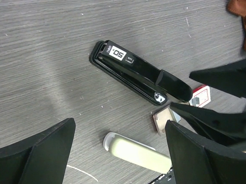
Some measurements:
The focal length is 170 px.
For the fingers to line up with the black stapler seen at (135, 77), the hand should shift 20 millimetres right.
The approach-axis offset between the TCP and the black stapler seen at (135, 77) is 93 millimetres.
